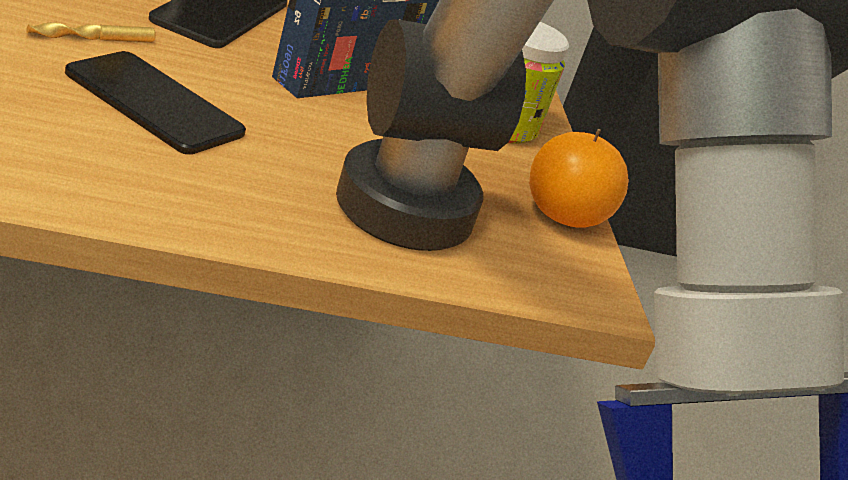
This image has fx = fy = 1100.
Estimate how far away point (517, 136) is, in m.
0.978
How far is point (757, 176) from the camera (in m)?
0.394
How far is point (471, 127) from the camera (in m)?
0.758
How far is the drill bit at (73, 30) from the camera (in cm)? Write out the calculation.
True size ~ 10.5 cm
Edge pixels: (27, 28), (155, 35)
Size in the image = sqrt((155 - 27)**2 + (35 - 28)**2) = 128 px
Depth = focal length * true size / size in the image = 1100 * 10.5 / 128 = 90.2 cm
